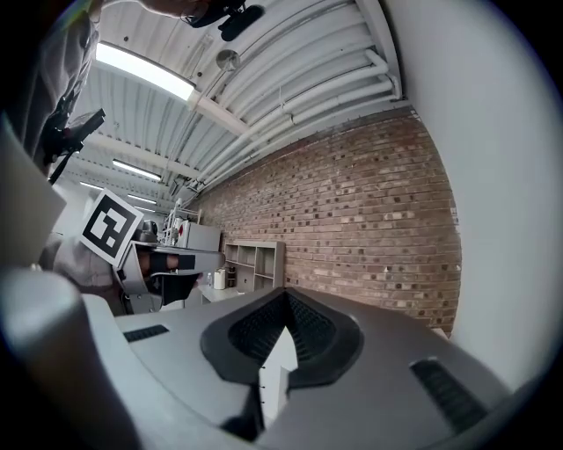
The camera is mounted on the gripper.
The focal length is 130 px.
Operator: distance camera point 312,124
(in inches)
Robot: 46.9 in
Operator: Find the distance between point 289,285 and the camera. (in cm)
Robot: 115.9 cm
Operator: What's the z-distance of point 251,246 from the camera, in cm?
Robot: 137.3 cm
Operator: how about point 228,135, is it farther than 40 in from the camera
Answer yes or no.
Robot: yes
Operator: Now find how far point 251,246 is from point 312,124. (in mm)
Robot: 1453 mm
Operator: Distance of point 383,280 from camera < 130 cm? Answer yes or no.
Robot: yes
